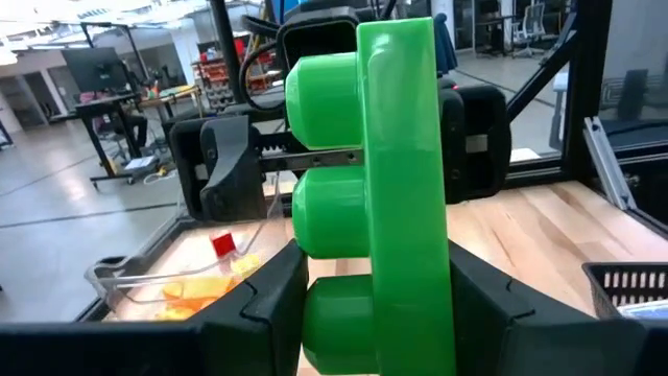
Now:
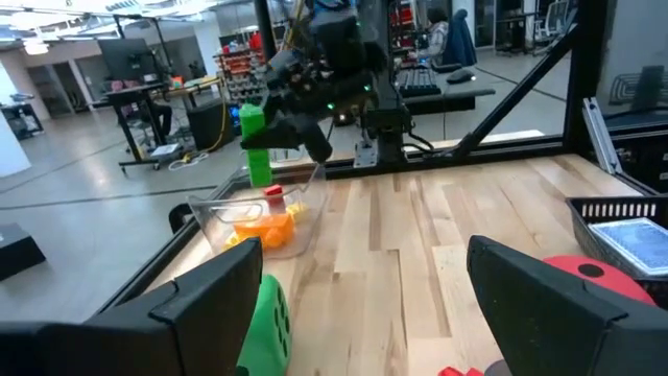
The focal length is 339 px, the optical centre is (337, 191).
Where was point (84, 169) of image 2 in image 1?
[56, 184]
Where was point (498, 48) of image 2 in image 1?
[478, 50]
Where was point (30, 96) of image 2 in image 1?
[0, 108]
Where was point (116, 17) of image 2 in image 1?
[84, 25]
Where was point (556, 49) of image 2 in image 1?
[553, 60]
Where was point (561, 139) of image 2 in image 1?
[558, 163]
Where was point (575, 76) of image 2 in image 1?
[574, 91]
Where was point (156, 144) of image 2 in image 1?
[130, 157]
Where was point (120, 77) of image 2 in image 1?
[90, 89]
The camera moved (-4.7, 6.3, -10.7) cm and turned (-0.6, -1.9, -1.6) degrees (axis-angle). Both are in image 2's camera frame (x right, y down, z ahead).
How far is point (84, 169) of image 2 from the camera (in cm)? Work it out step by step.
Match in image 1: (56, 184)
Lens distortion: small
Without the rotation = (56, 184) rotated by (0.6, 1.9, 1.6) degrees = (75, 173)
Shift in x = 75 − 84 = -9 px, too small to triangulate
Depth by eye ≈ 432.2 cm
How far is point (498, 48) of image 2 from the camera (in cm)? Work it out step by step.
Match in image 1: (478, 50)
Lens distortion: small
Without the rotation = (478, 50) rotated by (0.6, 1.9, 1.6) degrees = (496, 48)
Shift in x = 496 − 498 = -2 px, too small to triangulate
Depth by eye ≈ 465.6 cm
